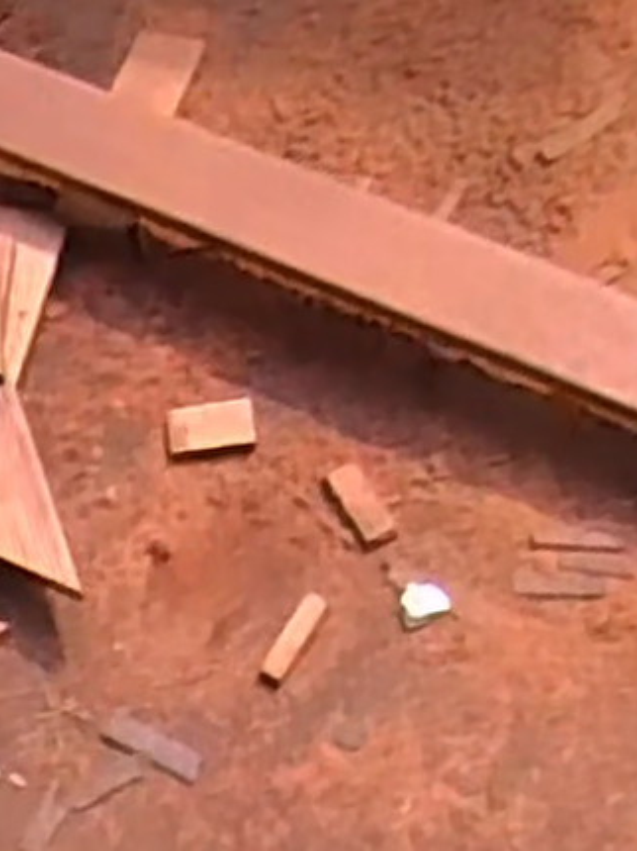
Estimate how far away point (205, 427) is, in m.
1.14
